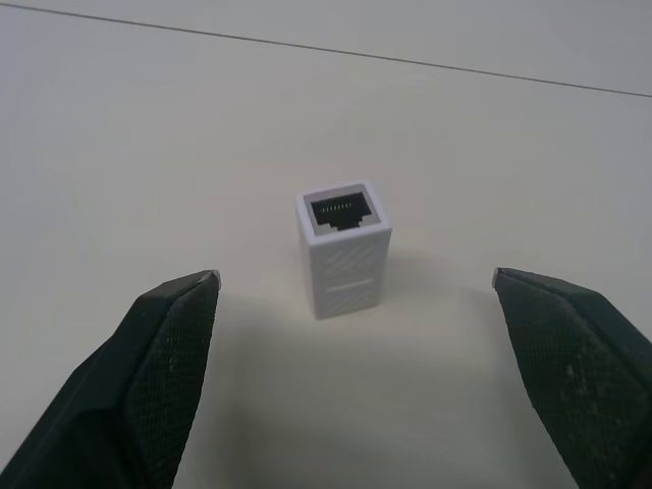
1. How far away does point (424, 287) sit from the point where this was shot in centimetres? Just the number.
11.1
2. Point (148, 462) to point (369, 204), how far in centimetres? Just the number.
6.7
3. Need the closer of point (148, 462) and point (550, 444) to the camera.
point (148, 462)
